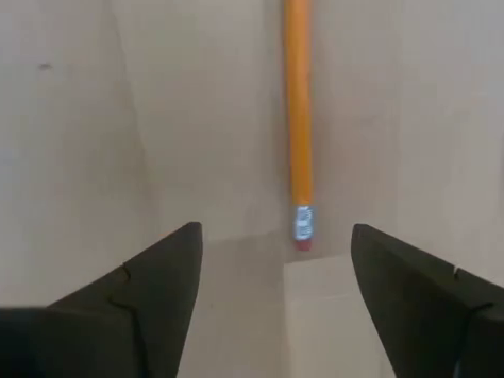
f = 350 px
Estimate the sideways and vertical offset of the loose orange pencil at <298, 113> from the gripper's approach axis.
Go 0.3 in right and 1.5 in up.
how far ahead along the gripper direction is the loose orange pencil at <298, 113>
Around 0.9 in forward.
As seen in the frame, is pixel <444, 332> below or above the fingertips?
Pixel <444, 332> appears below the fingertips in the frame.
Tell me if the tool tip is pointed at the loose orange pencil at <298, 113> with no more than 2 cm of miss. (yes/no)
no
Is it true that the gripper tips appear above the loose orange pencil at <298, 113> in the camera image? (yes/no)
No.
